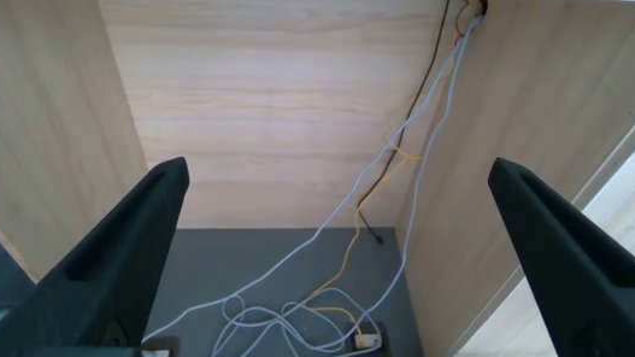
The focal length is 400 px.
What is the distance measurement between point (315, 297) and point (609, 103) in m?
0.839

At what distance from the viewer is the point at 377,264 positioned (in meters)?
1.220

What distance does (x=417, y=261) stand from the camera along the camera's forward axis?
1.117 metres

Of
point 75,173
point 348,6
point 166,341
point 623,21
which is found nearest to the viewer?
point 623,21

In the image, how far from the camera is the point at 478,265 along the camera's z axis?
811 mm

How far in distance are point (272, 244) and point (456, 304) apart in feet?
1.826

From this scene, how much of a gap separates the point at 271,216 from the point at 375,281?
36.2 centimetres

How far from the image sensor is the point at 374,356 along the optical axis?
105.5 centimetres

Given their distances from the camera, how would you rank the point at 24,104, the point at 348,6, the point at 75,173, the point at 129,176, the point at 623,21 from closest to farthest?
1. the point at 623,21
2. the point at 24,104
3. the point at 75,173
4. the point at 348,6
5. the point at 129,176

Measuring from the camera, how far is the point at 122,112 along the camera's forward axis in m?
0.896

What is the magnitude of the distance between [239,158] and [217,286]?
36.6 centimetres

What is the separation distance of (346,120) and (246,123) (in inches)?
9.59

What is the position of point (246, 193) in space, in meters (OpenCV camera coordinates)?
(-0.200, 0.048, 1.167)

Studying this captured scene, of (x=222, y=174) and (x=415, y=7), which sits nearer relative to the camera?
(x=415, y=7)

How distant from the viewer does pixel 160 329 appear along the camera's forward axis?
104.9cm

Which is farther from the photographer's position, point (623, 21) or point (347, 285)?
point (347, 285)

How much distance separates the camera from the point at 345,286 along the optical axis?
116.9 cm

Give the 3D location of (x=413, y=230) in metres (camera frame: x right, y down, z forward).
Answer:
(0.269, 0.150, 1.137)

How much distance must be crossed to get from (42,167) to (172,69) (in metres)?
0.369

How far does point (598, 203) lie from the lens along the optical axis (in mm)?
541

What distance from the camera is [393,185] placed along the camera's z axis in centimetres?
117.6

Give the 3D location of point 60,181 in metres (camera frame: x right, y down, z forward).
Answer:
(-0.403, 0.006, 0.645)

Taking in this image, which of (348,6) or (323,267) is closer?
(348,6)
